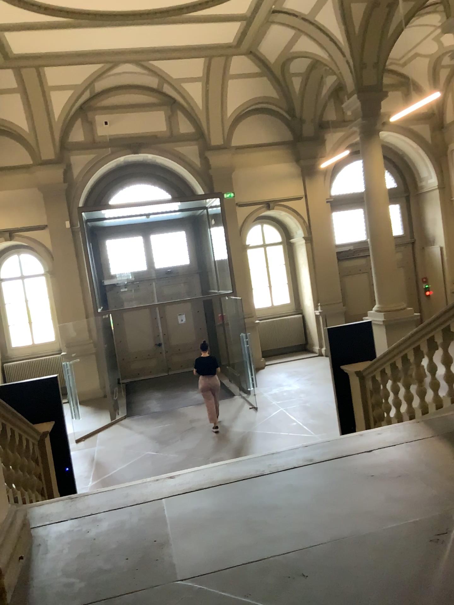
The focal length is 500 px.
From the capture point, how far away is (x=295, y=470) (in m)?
3.69

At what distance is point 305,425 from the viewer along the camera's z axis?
4.97 m

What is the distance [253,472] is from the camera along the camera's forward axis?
3719mm

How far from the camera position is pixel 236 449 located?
4.74m

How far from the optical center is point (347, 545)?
8.62 feet

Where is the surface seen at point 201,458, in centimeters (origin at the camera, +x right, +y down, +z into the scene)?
(-25, 148, 473)

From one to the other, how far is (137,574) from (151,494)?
37.1 inches

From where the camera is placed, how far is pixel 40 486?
4.27 metres

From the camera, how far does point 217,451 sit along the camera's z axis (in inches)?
188

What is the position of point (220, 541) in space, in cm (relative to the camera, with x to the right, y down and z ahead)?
(-5, 136, 284)

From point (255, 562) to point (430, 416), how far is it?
236 centimetres

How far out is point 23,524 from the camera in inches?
120

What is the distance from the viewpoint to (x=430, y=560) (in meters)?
2.43

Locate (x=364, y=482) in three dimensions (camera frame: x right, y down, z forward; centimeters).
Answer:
(90, 120, 333)
